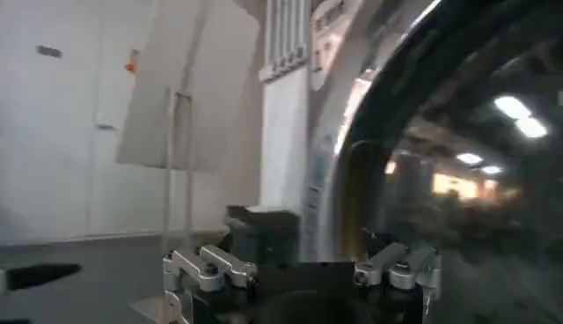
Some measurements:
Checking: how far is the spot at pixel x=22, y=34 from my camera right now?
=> about 231.2 cm
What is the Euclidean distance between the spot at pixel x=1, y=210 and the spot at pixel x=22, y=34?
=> about 139.5 cm
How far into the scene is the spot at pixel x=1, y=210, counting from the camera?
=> about 220.8 cm
